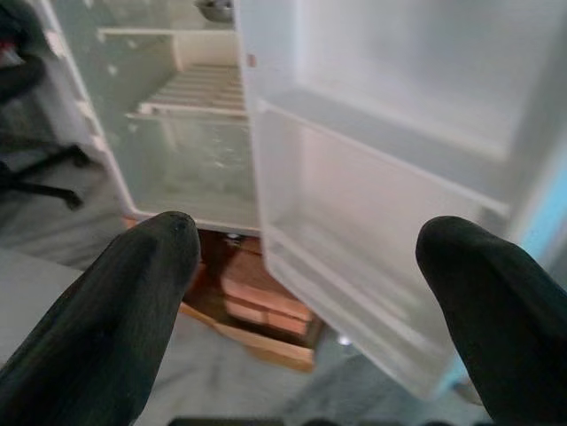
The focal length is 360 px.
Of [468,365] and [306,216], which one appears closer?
[468,365]

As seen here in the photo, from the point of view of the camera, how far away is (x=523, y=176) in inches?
11.75

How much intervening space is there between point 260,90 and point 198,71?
522mm

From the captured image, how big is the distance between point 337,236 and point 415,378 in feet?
0.796

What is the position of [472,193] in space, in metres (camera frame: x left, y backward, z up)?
(-0.165, -0.318, 0.019)

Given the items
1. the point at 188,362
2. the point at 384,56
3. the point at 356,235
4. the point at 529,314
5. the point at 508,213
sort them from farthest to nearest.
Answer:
the point at 188,362 > the point at 356,235 > the point at 384,56 > the point at 508,213 > the point at 529,314

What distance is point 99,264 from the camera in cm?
6.9

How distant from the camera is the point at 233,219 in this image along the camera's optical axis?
86.5cm

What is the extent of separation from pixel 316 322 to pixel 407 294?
0.388 meters

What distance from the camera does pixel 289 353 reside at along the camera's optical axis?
0.826 metres

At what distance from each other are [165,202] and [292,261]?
453 mm

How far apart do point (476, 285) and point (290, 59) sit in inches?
17.27

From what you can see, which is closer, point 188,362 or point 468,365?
point 468,365

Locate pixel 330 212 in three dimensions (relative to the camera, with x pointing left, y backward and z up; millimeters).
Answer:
(-73, -604, 2)

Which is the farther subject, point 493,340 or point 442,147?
point 442,147

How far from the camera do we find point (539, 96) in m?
0.279

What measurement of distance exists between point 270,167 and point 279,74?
5.40 inches

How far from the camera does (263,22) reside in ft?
1.358

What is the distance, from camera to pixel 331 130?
16.21 inches

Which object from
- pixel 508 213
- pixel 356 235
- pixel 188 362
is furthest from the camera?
pixel 188 362

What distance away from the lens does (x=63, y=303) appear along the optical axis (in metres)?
0.061

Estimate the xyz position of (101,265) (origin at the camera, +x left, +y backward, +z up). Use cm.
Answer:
(3.5, -6.9, -1.0)

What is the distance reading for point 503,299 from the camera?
68mm
